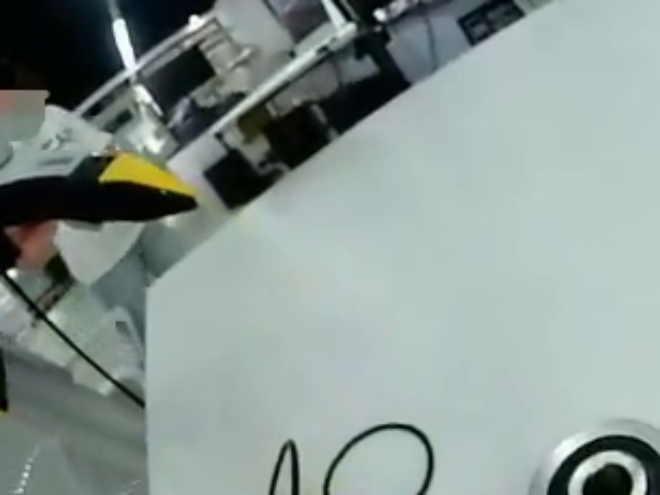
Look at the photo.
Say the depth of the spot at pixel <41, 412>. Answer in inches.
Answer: 9.4
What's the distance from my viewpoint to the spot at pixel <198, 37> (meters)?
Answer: 4.342
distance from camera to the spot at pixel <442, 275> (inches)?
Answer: 8.7
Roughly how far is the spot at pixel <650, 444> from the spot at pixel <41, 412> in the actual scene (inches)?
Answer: 12.4
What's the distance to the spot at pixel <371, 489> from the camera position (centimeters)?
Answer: 13.9
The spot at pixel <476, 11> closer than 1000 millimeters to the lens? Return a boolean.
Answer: False
